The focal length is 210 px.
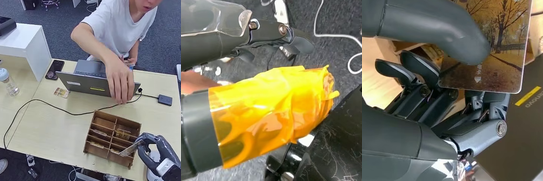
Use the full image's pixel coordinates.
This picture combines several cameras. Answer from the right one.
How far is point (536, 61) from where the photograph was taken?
1.802ft

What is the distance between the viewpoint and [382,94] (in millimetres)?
383

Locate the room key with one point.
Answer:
[494, 28]

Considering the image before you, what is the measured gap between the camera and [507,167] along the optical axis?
1.048ft

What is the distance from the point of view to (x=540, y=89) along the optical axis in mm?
439

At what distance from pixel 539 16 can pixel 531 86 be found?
7.18 inches

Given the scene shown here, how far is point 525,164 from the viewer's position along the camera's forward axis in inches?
12.12

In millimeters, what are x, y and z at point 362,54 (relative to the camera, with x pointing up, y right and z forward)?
(55, -132, 331)

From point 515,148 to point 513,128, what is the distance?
4.9 centimetres

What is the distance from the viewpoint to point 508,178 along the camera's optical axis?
0.30 m

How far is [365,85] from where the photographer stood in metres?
0.36

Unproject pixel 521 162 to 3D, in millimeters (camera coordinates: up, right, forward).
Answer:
(-112, 108, 315)

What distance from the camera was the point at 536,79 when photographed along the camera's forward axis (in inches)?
18.79

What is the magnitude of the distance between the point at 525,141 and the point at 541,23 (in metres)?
0.33
